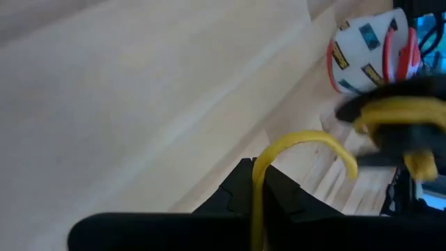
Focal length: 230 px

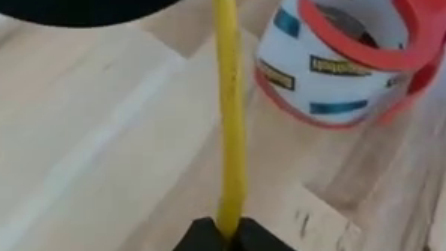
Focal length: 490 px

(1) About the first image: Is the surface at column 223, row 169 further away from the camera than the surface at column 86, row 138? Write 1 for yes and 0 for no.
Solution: 1
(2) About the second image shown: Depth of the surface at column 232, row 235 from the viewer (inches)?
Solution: 3.8 in.
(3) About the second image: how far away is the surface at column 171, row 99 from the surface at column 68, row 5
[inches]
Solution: 7.5 in.
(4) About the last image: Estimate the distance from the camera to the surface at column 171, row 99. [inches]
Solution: 10.5 in.
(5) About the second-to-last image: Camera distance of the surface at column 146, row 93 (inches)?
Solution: 4.6 in.
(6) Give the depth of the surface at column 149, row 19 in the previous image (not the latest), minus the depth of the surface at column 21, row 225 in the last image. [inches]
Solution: -3.2 in.
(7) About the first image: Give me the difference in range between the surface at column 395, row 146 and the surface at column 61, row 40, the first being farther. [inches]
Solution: 1.3 in.
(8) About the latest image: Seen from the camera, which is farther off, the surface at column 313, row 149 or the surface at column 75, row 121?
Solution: The surface at column 313, row 149.
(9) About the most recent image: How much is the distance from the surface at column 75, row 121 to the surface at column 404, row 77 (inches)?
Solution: 6.8 in.
